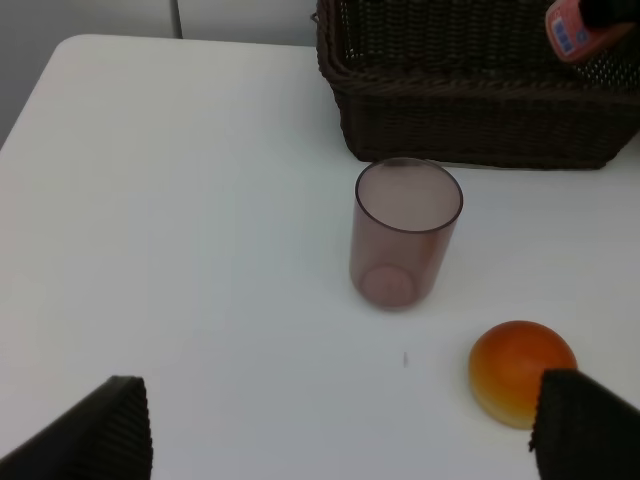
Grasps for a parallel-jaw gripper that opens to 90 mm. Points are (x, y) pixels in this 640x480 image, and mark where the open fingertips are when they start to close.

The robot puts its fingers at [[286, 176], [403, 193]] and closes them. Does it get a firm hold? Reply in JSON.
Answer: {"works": false, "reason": "finger_hits_object"}

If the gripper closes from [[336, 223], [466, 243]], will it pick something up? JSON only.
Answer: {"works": true}

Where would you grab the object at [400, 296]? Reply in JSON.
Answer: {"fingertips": [[338, 208], [468, 236]]}

